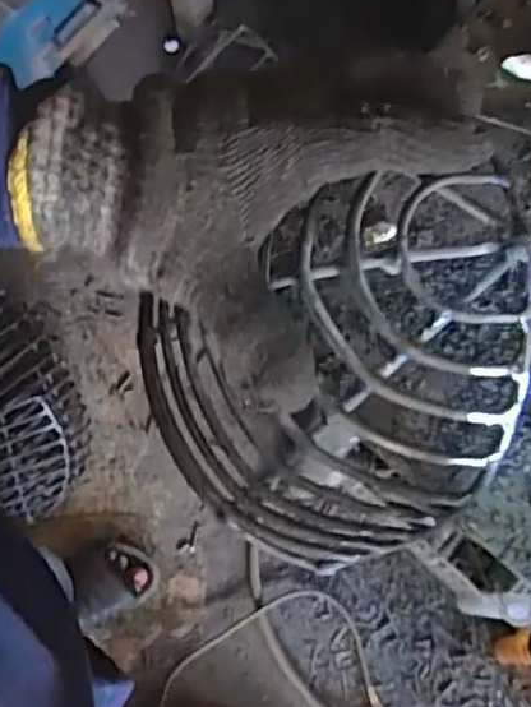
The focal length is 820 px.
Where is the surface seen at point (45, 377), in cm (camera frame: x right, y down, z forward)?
(-31.1, 3.2, 116.9)

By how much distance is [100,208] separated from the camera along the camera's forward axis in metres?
0.32

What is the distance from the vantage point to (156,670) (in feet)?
3.88

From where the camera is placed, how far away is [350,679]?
3.889ft

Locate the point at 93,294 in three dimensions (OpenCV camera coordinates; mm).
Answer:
(-282, -98, 1349)

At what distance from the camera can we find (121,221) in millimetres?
315

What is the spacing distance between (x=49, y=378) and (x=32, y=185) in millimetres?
894

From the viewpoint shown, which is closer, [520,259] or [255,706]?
[520,259]

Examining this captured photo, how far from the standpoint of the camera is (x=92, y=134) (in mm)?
314

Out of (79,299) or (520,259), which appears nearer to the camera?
(520,259)

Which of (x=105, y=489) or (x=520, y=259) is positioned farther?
(x=105, y=489)

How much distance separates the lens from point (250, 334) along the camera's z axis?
30.9 cm

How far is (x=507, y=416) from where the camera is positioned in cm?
31.7

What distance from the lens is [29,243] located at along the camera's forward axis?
0.33m

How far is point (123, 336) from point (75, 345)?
7.6cm

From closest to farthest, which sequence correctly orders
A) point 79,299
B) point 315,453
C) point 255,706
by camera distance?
point 315,453 → point 255,706 → point 79,299

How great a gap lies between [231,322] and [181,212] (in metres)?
0.04

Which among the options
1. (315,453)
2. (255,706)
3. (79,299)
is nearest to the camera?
(315,453)

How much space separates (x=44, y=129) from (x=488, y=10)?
0.26 metres

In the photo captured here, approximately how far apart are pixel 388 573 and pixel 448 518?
89.0 centimetres

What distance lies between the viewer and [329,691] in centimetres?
118.2

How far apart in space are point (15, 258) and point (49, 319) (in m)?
0.15

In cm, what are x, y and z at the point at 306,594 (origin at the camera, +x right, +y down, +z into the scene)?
(6.0, 34.5, 120.7)
